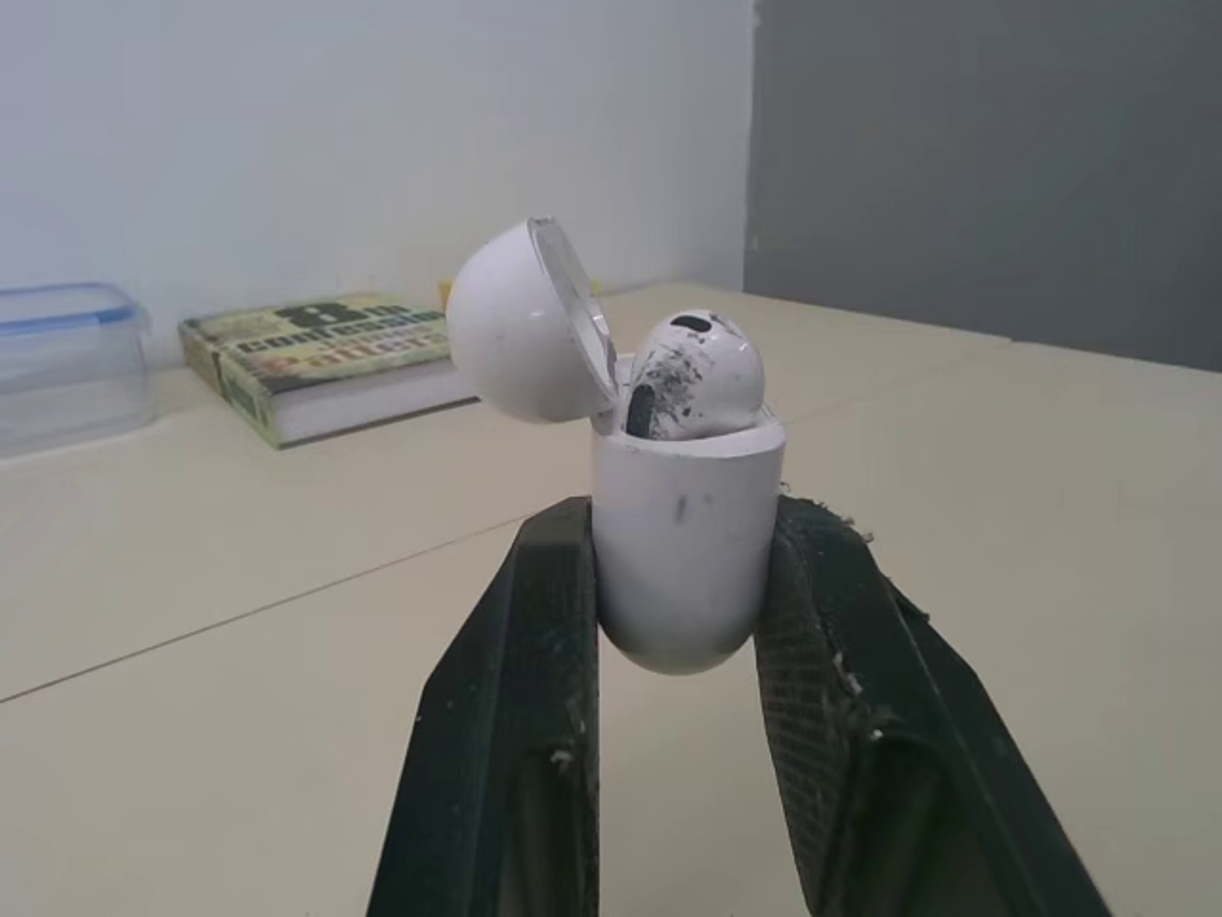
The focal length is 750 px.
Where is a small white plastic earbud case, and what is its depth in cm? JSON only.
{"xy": [684, 507], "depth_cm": 7.3}
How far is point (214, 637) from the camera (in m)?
0.255
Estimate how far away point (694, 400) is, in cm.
7.3
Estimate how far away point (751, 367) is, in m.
0.075
